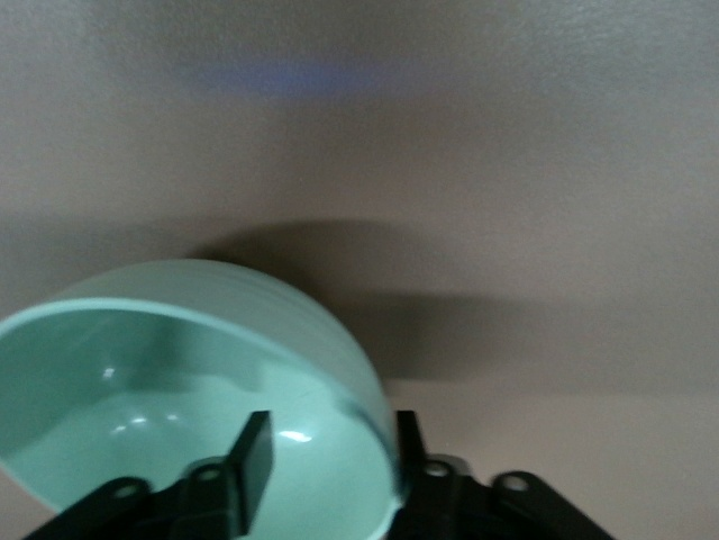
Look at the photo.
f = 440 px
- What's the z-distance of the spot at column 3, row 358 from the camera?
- 12.1 cm
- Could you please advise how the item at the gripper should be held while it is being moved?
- Grip the rim gently but firmly
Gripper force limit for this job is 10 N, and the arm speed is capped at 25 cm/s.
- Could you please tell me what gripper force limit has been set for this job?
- 10 N
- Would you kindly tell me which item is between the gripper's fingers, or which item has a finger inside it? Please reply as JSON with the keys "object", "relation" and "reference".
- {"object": "gripper finger", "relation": "in", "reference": "mint green bowl"}
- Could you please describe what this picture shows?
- A black two-fingered gripper has its fingers on either side of the wall of a tilted, shiny mint green bowl, against a plain greyish surface with shadows.
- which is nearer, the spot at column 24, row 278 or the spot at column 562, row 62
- the spot at column 562, row 62
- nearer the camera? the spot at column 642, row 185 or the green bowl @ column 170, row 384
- the spot at column 642, row 185
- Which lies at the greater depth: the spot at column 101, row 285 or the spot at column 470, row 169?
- the spot at column 470, row 169
